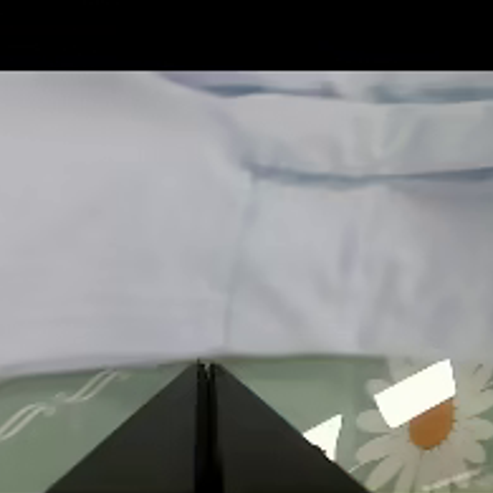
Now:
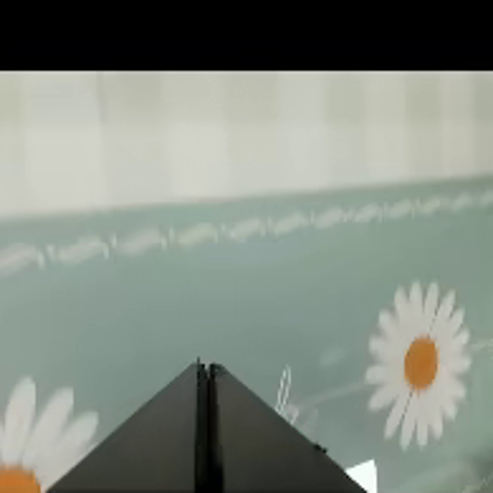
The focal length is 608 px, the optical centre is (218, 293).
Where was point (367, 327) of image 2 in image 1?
[356, 400]
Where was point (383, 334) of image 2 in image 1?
[377, 402]
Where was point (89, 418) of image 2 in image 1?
out of view
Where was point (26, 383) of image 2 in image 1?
out of view
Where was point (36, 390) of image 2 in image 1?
out of view
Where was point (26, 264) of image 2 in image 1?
out of view
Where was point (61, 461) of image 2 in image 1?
out of view
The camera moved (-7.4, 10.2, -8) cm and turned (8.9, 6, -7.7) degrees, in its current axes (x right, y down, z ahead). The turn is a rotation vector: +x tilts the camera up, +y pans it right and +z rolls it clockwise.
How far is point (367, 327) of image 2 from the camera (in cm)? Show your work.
Match in image 1: (356, 400)
Lens distortion: small
With the camera's turn undone = (356, 400) rotated by (-8.9, -6, 7.7) degrees = (273, 512)
Disparity in y = 512 - 327 = 185 px
Pixels from centre = 512 - 293 = 219 px
Depth = (focal length × move down - pixels from centre × move ahead) / disparity = (608 × 10.2 - 219 × (-8)) / 185 = (6201.6 - (-1752)) / 185 = 7953.6 / 185 = 43.0 cm
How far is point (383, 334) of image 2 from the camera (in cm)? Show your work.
Match in image 1: (377, 402)
Lens distortion: small
With the camera's turn undone = (377, 402) rotated by (-8.9, -6, 7.7) degrees = (293, 516)
Disparity in y = 516 - 334 = 182 px
Pixels from centre = 516 - 293 = 223 px
Depth = (focal length × move down - pixels from centre × move ahead) / disparity = (608 × 10.2 - 223 × (-8)) / 182 = (6201.6 - (-1784)) / 182 = 7985.6 / 182 = 43.9 cm
